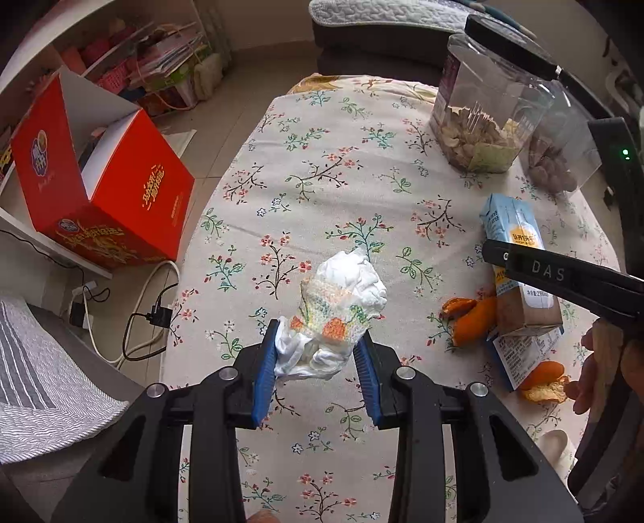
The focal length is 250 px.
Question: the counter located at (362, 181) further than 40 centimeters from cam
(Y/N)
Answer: N

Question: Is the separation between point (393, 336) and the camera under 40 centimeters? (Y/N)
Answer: Y

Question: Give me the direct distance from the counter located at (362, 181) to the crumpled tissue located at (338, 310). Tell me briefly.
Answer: Close to 17.1 centimeters.

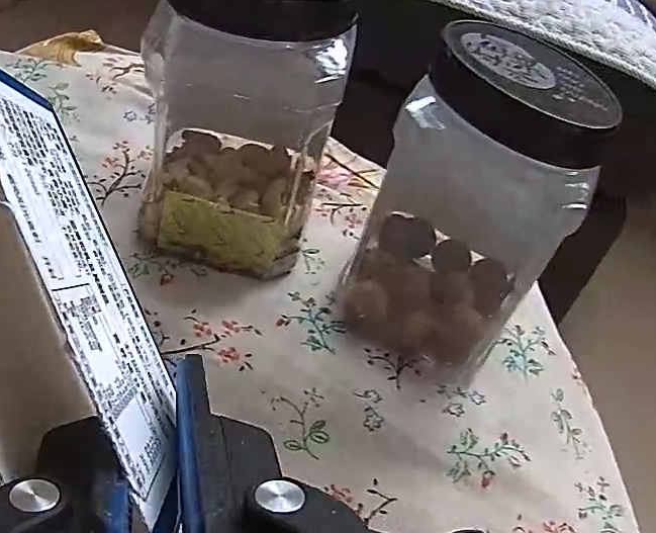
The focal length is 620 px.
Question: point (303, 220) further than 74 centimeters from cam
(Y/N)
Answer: N

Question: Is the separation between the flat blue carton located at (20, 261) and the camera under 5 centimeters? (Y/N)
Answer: N

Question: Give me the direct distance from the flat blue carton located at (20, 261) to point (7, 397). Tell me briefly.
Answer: Close to 2.2 centimeters.

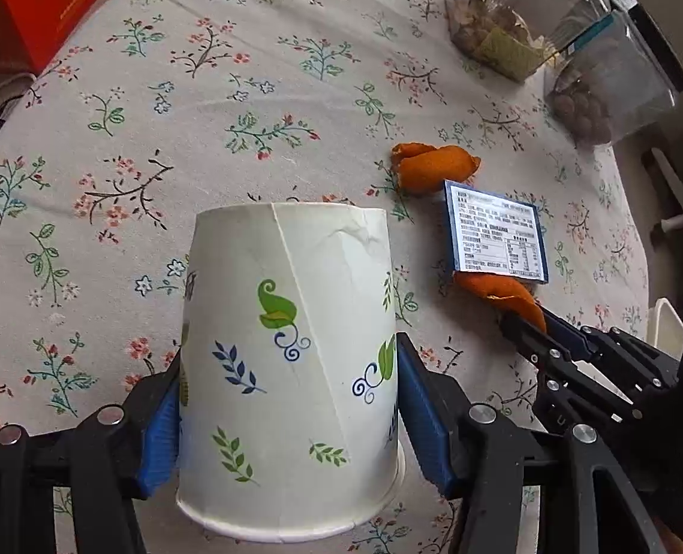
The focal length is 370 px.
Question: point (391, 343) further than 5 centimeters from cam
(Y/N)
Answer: Y

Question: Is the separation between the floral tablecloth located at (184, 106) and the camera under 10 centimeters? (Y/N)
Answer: N

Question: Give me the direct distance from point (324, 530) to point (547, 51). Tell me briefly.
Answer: Close to 37.1 centimeters.

